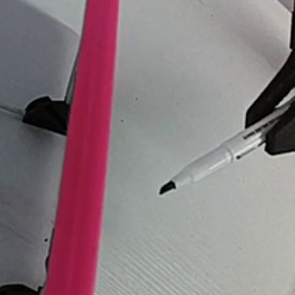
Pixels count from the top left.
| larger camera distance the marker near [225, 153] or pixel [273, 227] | Pixel [273, 227]. |
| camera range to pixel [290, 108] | 21.2 centimetres. |
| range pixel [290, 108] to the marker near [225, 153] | 3.8 centimetres. |
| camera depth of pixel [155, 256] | 40.2 centimetres. |
